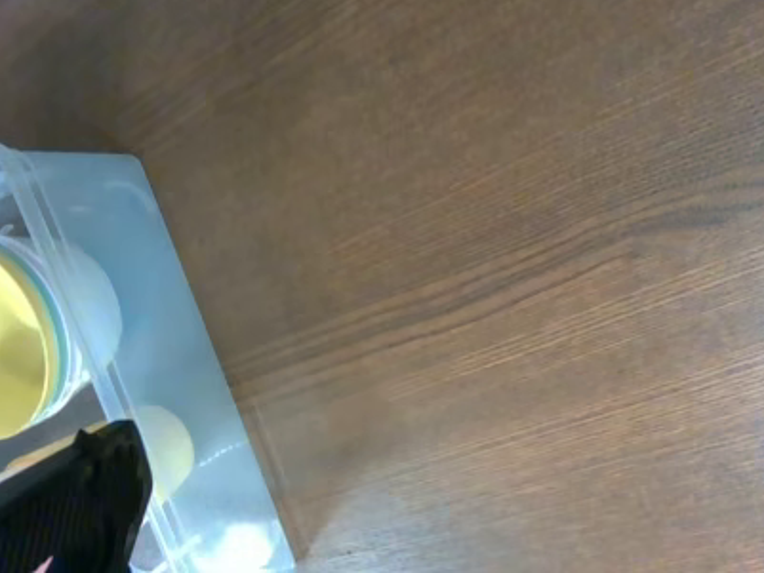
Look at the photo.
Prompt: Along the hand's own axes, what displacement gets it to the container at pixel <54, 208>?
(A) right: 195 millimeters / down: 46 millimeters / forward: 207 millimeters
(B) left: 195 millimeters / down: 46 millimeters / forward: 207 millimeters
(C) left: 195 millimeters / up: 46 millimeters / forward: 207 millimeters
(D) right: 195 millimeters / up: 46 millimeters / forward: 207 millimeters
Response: B

